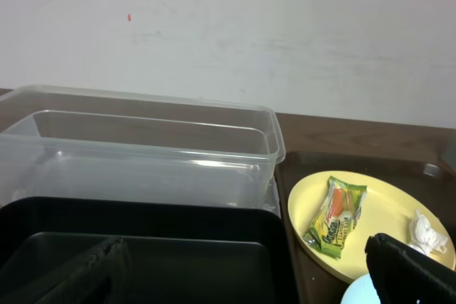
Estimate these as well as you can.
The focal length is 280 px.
Prompt: Would you say the white tissue or the yellow plate at (389, 205) is farther from the gripper's fingertips?
Response: yellow plate

Prompt: Say the robot moves its gripper 6 centimeters forward in the direction it's pointing. Would the fingertips end up short of where they'd be level with the black tray at (209, 252)? Return a boolean.
Response: true

Prompt: Getting the black tray at (209, 252) to the yellow plate at (389, 205) means moving it which way on screen, right or left?
Response: right

Prompt: Should the gripper move down or up in the image if it needs to close in on the black tray at (209, 252)?
Response: down

